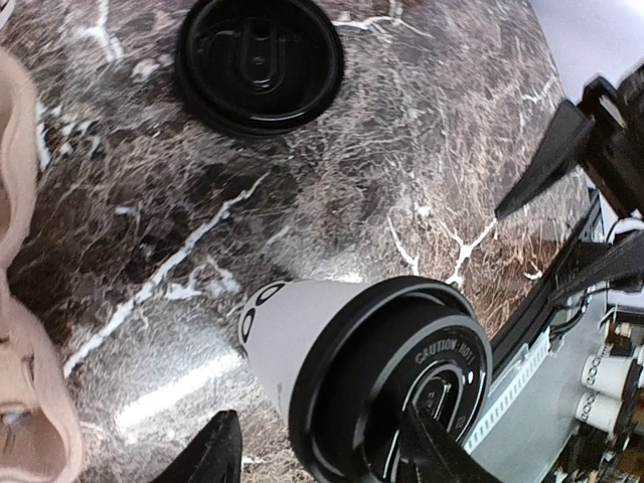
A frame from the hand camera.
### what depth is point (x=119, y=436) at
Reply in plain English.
The camera is separated from point (x=119, y=436) by 6.4 inches.

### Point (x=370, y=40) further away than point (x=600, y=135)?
yes

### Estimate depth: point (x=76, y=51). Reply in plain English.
The distance between the lens and point (x=76, y=51) is 5.7 inches.

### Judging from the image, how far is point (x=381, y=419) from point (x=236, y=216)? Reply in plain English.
Between point (x=381, y=419) and point (x=236, y=216), the distance is 5.6 inches.

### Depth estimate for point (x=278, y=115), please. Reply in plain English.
In camera coordinates, point (x=278, y=115) has a depth of 6.3 inches.

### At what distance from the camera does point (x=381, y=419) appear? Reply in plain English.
The picture puts point (x=381, y=419) at a depth of 3.6 inches.

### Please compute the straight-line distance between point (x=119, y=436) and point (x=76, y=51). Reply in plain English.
The straight-line distance between point (x=119, y=436) and point (x=76, y=51) is 9.0 inches.

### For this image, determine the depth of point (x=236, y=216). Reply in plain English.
The picture puts point (x=236, y=216) at a depth of 7.8 inches.

